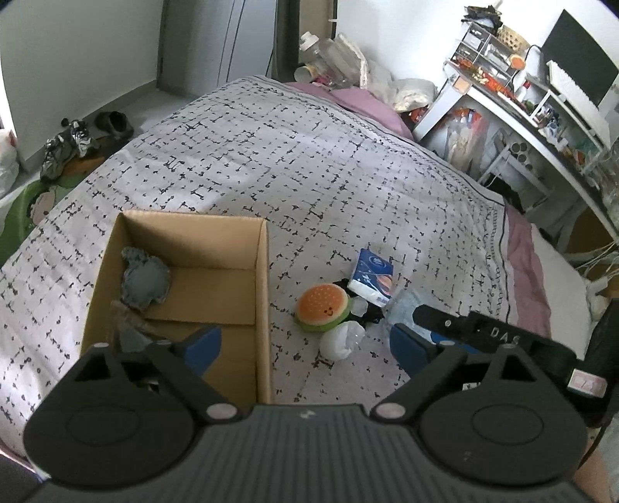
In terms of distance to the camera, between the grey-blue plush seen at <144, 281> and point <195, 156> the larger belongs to point <195, 156>.
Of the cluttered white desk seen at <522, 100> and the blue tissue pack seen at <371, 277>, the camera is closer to the blue tissue pack.
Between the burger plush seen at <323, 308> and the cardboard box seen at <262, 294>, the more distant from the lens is the burger plush.
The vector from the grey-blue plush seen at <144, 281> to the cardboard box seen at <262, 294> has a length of 13.5 cm.
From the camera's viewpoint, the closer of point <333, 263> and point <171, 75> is point <333, 263>.
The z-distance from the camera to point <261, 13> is 90.3 cm.
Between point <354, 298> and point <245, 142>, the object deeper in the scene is point <245, 142>.
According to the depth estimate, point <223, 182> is 41.7 cm from the camera.
